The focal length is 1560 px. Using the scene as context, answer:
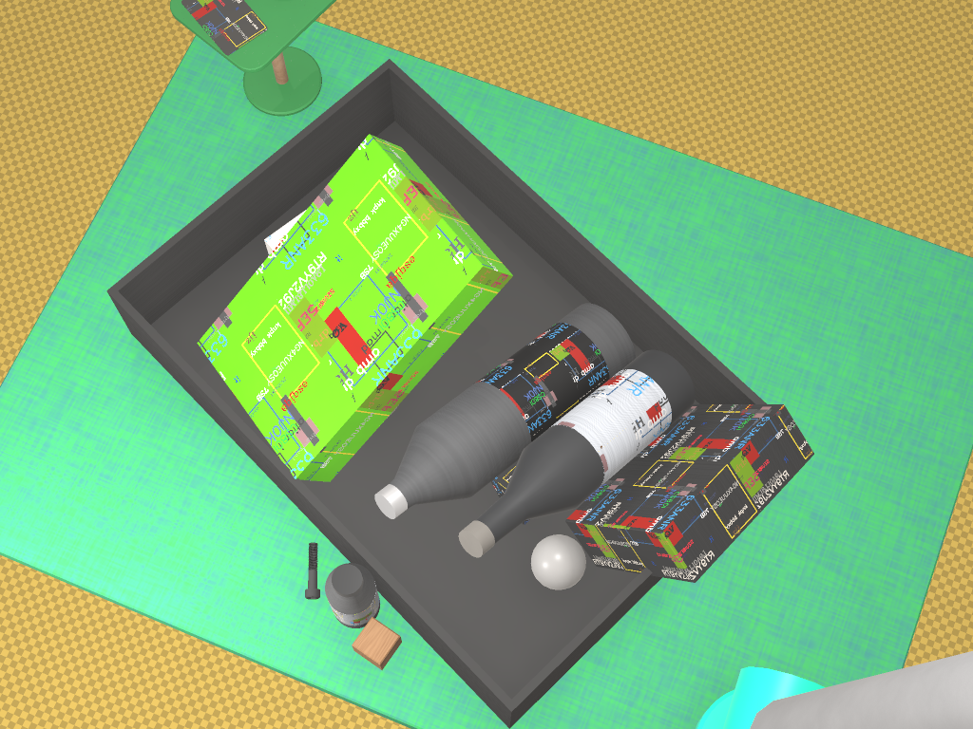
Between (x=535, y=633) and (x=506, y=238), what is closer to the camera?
(x=535, y=633)

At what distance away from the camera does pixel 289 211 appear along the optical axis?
1776mm

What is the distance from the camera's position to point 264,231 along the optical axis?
1.768 metres

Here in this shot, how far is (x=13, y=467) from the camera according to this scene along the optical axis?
5.485 feet

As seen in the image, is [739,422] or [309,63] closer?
[739,422]

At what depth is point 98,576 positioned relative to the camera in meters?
1.630

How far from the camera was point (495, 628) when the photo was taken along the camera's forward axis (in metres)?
1.608

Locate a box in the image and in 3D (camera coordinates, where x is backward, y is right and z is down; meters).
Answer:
(352, 309), at (-1.529, -0.132, -0.054)

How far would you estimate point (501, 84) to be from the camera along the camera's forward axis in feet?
8.473

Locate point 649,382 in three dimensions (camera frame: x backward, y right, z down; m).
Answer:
(-1.553, 0.163, 0.018)

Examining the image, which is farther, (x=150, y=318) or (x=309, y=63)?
(x=309, y=63)

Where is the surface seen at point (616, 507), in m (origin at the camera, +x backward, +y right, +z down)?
(-1.539, 0.128, 0.141)

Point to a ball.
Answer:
(558, 562)

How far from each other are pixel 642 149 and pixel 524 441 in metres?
0.449

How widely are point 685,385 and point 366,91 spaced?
482 millimetres

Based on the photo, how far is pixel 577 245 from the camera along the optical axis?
1.645 m

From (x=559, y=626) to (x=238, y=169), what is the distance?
0.643 meters

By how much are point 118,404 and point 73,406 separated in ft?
0.159

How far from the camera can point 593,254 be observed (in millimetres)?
1629
